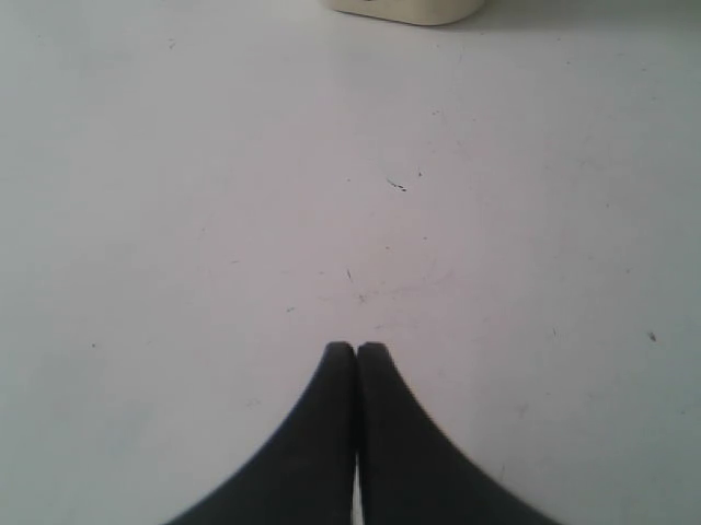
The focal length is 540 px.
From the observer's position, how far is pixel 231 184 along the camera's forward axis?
0.345 metres

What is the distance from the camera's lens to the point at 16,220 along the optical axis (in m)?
0.336

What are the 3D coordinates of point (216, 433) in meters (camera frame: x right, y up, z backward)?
(-0.057, -0.085, -0.235)

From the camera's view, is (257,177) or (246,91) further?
(246,91)

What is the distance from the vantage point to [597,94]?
0.377 meters

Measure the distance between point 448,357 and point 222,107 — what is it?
0.257 metres

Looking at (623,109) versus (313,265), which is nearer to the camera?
(313,265)

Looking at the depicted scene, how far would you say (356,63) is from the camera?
42.9 cm

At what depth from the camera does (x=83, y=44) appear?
48.4 centimetres

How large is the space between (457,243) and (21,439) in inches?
9.06

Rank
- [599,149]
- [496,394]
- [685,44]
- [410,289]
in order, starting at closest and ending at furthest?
[496,394], [410,289], [599,149], [685,44]

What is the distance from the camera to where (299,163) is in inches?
13.96

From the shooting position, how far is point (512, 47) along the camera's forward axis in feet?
1.384

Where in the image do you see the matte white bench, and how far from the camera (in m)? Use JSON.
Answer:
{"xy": [220, 164], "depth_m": 0.359}

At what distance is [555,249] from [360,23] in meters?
0.285

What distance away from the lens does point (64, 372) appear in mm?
259

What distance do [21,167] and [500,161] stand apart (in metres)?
0.319

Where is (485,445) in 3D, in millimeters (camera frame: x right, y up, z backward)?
(57, -87, -227)
